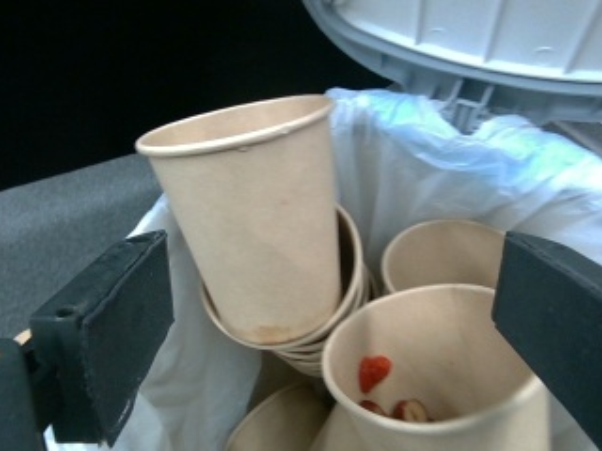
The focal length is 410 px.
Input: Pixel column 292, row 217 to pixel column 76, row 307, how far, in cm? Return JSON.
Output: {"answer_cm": 8.0}
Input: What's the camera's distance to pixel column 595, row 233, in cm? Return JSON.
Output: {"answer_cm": 17.0}
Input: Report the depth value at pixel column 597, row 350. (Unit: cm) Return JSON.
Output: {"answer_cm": 6.8}
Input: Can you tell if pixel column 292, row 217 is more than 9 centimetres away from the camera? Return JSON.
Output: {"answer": true}
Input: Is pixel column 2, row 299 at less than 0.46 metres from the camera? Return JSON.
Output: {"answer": false}
